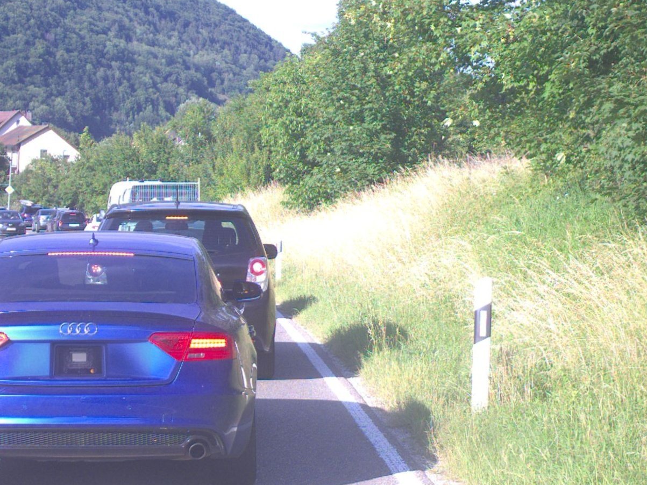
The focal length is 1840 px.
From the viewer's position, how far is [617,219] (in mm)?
25897

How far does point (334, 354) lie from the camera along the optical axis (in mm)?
19911

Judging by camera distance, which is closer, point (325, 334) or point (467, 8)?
point (325, 334)

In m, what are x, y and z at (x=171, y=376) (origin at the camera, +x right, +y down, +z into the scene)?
(-0.76, 0.66, 9.17)

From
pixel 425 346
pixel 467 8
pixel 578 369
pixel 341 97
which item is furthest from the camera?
pixel 341 97

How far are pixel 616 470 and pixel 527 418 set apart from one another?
256cm

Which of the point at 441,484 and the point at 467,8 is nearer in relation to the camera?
the point at 441,484

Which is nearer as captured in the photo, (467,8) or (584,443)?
(584,443)

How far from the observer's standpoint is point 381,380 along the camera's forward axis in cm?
1637

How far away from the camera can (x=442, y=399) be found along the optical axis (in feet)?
45.1

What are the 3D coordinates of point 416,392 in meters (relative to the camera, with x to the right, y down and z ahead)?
(0.72, 1.16, 14.37)

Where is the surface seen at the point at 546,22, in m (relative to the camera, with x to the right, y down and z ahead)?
(3.23, -3.17, 26.81)

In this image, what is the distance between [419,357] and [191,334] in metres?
8.04

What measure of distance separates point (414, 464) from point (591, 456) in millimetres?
1543

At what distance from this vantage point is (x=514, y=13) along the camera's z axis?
3084cm

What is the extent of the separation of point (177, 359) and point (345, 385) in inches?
284

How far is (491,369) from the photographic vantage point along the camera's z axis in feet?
51.9

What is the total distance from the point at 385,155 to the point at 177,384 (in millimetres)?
51788

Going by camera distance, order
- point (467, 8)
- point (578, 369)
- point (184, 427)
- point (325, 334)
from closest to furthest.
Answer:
point (184, 427)
point (578, 369)
point (325, 334)
point (467, 8)

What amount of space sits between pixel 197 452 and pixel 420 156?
52191 mm

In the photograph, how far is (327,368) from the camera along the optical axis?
59.3 feet

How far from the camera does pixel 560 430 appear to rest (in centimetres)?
1139

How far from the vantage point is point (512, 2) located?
101ft
